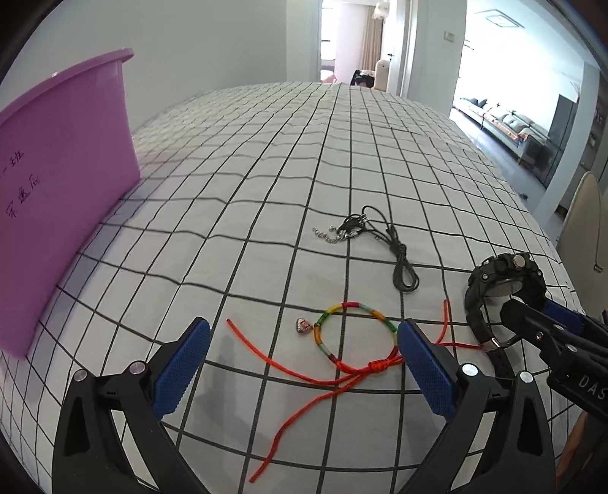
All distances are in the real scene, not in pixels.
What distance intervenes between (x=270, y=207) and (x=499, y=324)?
219 millimetres

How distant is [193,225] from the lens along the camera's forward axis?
0.622 feet

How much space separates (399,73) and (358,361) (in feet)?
7.898

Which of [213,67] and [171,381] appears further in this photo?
[213,67]

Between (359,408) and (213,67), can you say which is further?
(213,67)

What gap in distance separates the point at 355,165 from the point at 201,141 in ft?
0.815

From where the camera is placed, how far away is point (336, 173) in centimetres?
24.8

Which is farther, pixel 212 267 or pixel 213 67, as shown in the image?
pixel 213 67

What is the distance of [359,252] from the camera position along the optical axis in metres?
0.173

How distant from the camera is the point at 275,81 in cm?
134.1

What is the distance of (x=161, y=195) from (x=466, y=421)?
301 millimetres

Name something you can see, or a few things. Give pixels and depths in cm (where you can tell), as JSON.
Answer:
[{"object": "checked cloth", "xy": [342, 152], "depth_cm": 28.6}, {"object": "rainbow braided bracelet", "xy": [355, 331]}, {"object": "black cord necklace", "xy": [384, 239]}, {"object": "purple plastic tub", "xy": [57, 190]}]

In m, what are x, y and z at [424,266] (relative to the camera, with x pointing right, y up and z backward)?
(0.094, -0.010, -0.165)

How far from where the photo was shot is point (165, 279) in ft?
0.500

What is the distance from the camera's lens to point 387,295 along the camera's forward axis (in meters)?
0.149

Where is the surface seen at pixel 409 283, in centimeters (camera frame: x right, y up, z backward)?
(7.5, -2.1, -15.4)

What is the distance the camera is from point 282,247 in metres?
0.173

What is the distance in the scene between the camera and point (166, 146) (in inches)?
12.87
